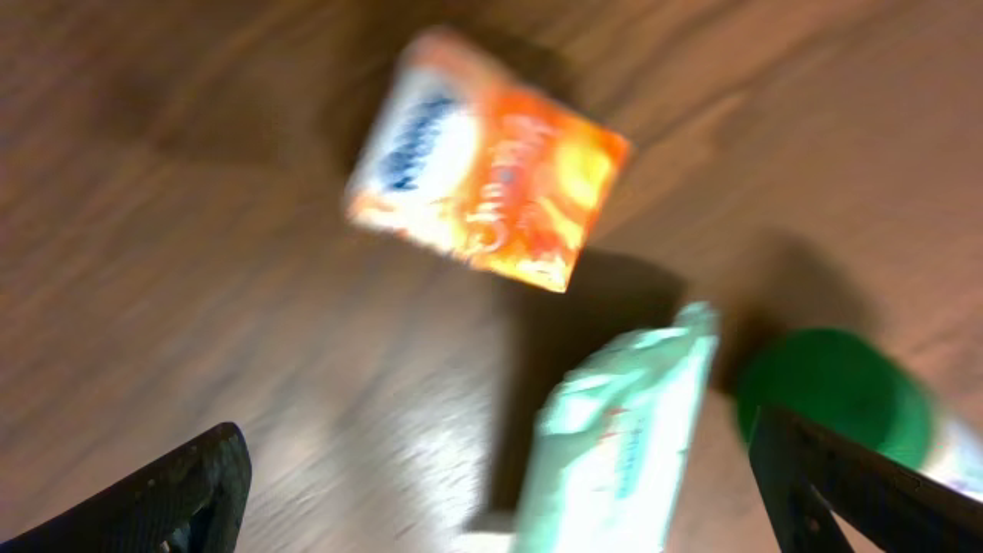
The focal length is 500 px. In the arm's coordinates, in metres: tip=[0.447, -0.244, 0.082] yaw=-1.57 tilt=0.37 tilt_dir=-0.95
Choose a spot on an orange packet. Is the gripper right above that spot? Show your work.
Orange packet: pixel (484, 160)
Going straight down, the gripper lands at: (412, 319)
Gap right in the image ≈ 0.017 m
Gap up in the image ≈ 0.055 m
Image right, in the arm's axes = (cos(yaw), sin(yaw)) = (cos(-1.57), sin(-1.57)) = (0.001, -1.000)
Image up, in the arm's axes = (-sin(yaw), cos(yaw)) = (1.000, 0.001)
Move = gap right × image right + gap up × image up = 0.017 × (0.001, -1.000) + 0.055 × (1.000, 0.001) = (0.055, -0.017) m
Goal = tip + move = (0.447, -0.244) + (0.055, -0.017) = (0.502, -0.261) m
Distance to move = √(0.055² + (-0.017)²) = 0.058 m
Lined up (within 0.02 m)? 0.058 ≥ 0.02, so no
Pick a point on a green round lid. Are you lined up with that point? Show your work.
Green round lid: pixel (837, 401)
Going straight down, the gripper lands at: (412, 319)
Gap right in the image ≈ 0.151 m
Gap up in the image ≈ -0.031 m
Image right, in the arm's axes = (cos(yaw), sin(yaw)) = (cos(-1.57), sin(-1.57)) = (0.001, -1.000)
Image up, in the arm's axes = (-sin(yaw), cos(yaw)) = (1.000, 0.001)
Move = gap right × image right + gap up × image up = 0.151 × (0.001, -1.000) + (-0.031) × (1.000, 0.001) = (-0.031, -0.151) m
Goal = tip + move = (0.447, -0.244) + (-0.031, -0.151) = (0.416, -0.395) m
Distance to move = √((-0.031)² + (-0.151)²) = 0.154 m
Lined up (within 0.02 m)? 0.154 ≥ 0.02, so no
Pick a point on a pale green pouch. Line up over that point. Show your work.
Pale green pouch: pixel (607, 447)
Going straight down, the gripper lands at: (412, 319)
Gap right in the image ≈ 0.059 m
Gap up in the image ≈ -0.039 m
Image right, in the arm's axes = (cos(yaw), sin(yaw)) = (cos(-1.57), sin(-1.57)) = (0.001, -1.000)
Image up, in the arm's axes = (-sin(yaw), cos(yaw)) = (1.000, 0.001)
Move = gap right × image right + gap up × image up = 0.059 × (0.001, -1.000) + (-0.039) × (1.000, 0.001) = (-0.039, -0.059) m
Goal = tip + move = (0.447, -0.244) + (-0.039, -0.059) = (0.408, -0.303) m
Distance to move = √((-0.039)² + (-0.059)²) = 0.071 m
Already lined up (within 0.02 m)? 0.071 ≥ 0.02, so no
